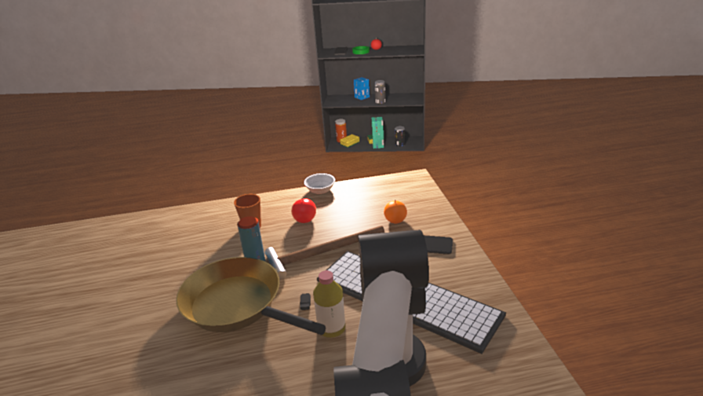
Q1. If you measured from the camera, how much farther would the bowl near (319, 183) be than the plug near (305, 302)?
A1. ~0.49 m

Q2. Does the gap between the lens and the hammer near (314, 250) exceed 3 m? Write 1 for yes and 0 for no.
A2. 0

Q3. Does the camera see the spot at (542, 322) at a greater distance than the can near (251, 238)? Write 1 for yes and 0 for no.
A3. 1

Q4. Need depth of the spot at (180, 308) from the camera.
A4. ~1.15 m

